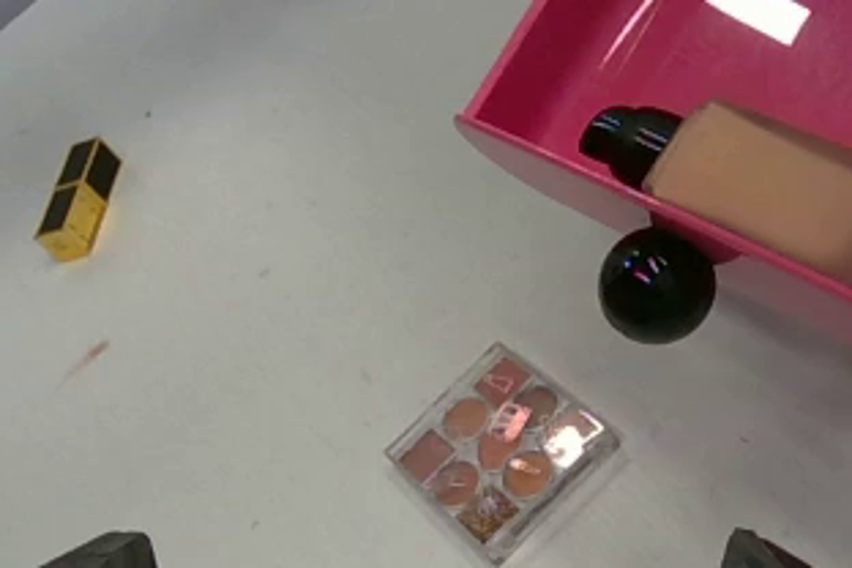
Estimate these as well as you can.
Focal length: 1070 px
To fit around the black knob at (659, 282), the fingers should spread 3.0 cm.
From the black knob at (659, 282) to the black cap at (623, 137) it is 4.8 cm.
